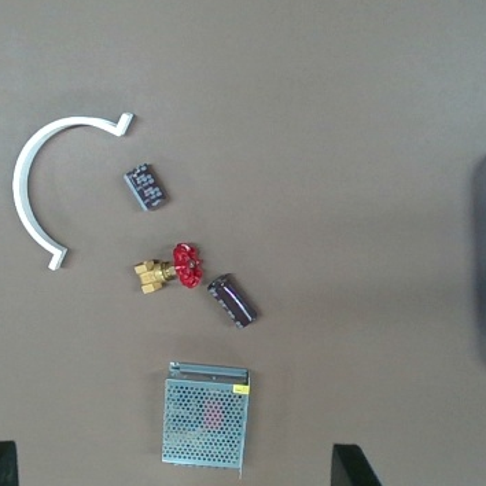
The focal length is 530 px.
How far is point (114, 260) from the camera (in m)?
0.637
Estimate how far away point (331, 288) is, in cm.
63.1
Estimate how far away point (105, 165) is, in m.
0.615
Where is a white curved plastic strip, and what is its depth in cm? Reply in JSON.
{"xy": [25, 162], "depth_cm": 60.1}
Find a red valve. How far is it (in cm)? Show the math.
Location: (186, 262)
Edges: (185, 243), (190, 288)
Span in the image = √((190 - 185)² + (288 - 243)²) = 45 px
Actual span ≈ 5.1 cm
Depth = focal length × actual span / span in the image = 530 × 5.1 / 45 = 60.1 cm
